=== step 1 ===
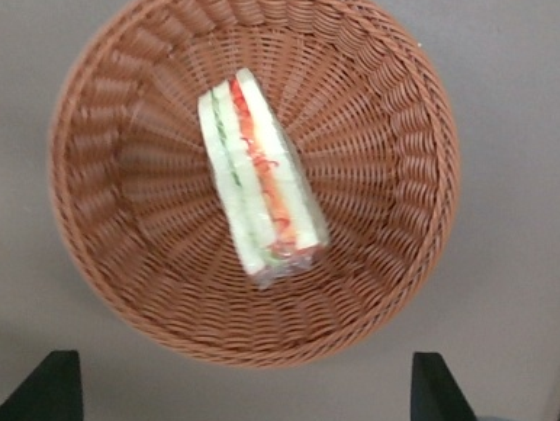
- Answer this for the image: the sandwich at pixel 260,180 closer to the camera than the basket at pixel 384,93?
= Yep.
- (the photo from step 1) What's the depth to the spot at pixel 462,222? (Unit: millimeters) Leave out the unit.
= 462
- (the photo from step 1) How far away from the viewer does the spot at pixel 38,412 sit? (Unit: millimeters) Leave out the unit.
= 126
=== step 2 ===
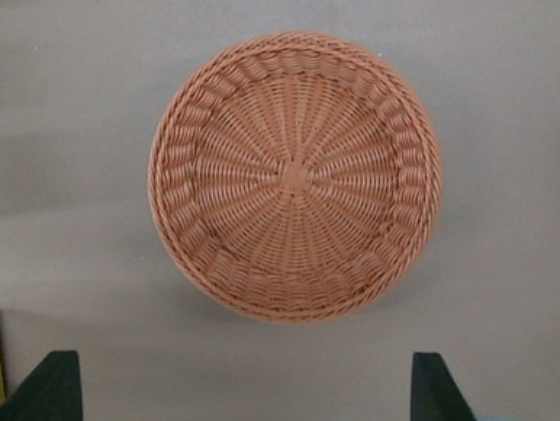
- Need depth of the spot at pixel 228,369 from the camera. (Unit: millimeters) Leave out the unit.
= 660
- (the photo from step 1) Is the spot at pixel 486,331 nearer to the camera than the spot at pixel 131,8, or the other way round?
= spot at pixel 131,8
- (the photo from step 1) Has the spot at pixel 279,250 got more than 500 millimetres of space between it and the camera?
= Nope.
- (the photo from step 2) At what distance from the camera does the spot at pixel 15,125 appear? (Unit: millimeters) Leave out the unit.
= 613
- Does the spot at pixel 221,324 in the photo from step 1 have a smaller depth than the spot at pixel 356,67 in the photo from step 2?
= Yep.
